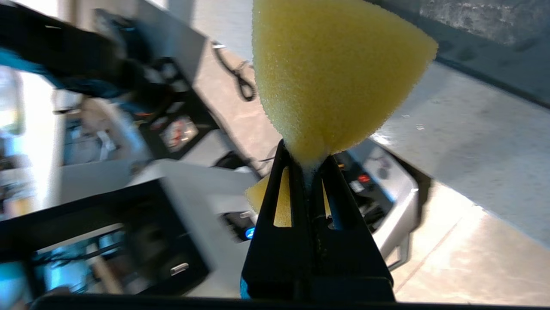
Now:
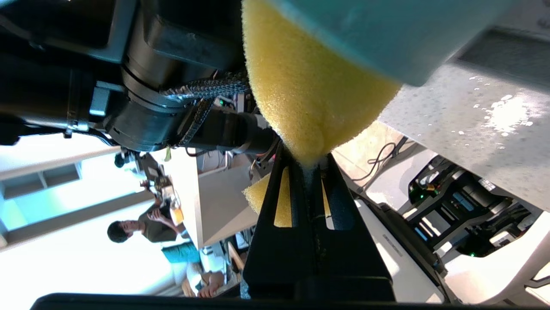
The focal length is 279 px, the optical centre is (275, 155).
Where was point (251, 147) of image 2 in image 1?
[136, 100]
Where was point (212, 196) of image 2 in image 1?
[78, 189]
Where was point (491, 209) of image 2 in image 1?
[357, 209]
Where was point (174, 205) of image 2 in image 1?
[18, 193]
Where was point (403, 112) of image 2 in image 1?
hidden
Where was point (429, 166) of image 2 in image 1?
hidden
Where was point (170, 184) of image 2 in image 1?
[15, 167]
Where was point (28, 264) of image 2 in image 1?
out of view
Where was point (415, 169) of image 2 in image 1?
hidden
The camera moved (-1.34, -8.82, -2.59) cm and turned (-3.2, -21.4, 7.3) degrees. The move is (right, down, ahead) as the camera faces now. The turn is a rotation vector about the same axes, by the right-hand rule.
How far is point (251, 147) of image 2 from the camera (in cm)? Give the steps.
Match in image 1: (136, 100)
Lens distortion: small
Without the rotation = (136, 100) rotated by (3.2, 21.4, -7.3) degrees = (243, 100)
Shift in y = 100 - 147 = -47 px
Pixels from centre = 100 - 155 = -55 px
Depth = (focal length · move down - pixels from centre · move ahead) / shift = (279 · (-8.82) - (-55) · (-2.59)) / (-47) = (-2460.78 - 142.45) / (-47) = -2603.23 / (-47) = 55.4 cm
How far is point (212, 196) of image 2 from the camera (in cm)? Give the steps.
Match in image 1: (78, 189)
Lens distortion: small
Without the rotation = (78, 189) rotated by (3.2, 21.4, -7.3) degrees = (211, 184)
Shift in y = 184 - 196 = -12 px
Pixels from centre = 184 - 155 = 29 px
Depth = (focal length · move down - pixels from centre · move ahead) / shift = (279 · (-8.82) - 29 · (-2.59)) / (-12) = (-2460.78 - (-75.11)) / (-12) = -2385.67 / (-12) = 198.8 cm
